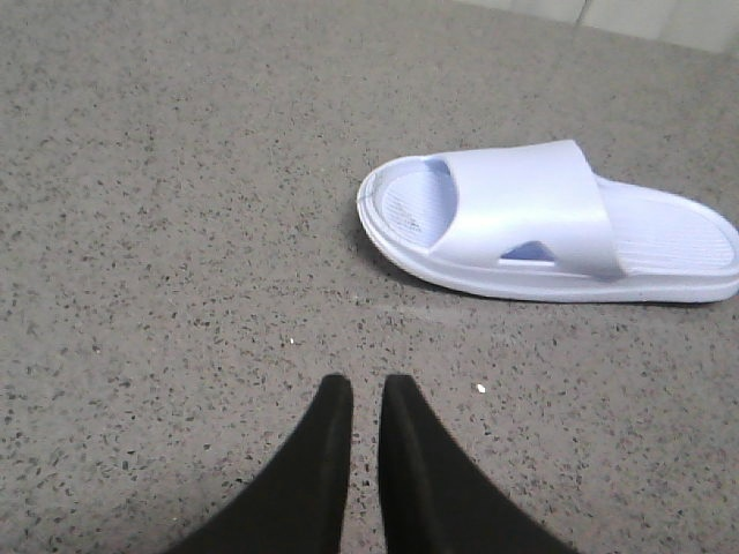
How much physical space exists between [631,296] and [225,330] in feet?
0.737

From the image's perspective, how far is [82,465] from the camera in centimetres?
21.6

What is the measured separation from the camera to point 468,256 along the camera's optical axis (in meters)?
0.293

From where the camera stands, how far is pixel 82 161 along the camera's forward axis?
12.59 inches

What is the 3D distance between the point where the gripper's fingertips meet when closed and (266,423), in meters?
0.140

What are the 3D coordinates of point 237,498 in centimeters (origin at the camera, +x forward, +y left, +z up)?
(7.1, 1.6, -3.0)

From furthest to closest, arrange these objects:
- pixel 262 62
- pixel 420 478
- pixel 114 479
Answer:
pixel 262 62 > pixel 114 479 > pixel 420 478

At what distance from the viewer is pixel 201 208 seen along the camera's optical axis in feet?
1.036

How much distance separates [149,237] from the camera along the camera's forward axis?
0.294 meters

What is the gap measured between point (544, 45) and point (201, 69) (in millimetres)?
326

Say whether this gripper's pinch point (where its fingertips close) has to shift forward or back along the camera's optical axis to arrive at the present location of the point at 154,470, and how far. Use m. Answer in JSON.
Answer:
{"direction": "forward", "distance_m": 0.104}

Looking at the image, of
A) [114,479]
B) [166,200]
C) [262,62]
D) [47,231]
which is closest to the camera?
[114,479]

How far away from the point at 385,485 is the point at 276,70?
370 mm

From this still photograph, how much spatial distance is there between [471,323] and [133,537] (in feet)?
0.593

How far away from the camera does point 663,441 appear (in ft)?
0.920

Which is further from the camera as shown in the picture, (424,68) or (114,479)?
(424,68)

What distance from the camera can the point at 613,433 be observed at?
10.89 inches

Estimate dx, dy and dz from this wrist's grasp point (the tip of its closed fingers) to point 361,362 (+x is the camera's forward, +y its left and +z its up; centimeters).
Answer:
(15.6, 0.4, -1.9)

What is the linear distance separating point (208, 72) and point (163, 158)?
0.098 metres

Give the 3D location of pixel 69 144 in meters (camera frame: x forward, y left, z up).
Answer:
(0.326, 0.170, 0.062)

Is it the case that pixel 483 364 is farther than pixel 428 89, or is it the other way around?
pixel 428 89

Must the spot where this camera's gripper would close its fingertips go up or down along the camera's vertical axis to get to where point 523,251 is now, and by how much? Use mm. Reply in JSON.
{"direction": "up", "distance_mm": 35}

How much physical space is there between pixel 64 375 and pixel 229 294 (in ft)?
0.256

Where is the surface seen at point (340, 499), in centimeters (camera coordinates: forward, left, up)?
(7.9, 0.4, -3.4)

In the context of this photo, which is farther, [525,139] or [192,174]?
[525,139]

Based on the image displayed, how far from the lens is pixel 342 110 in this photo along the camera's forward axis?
406 mm

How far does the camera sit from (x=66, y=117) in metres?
0.340
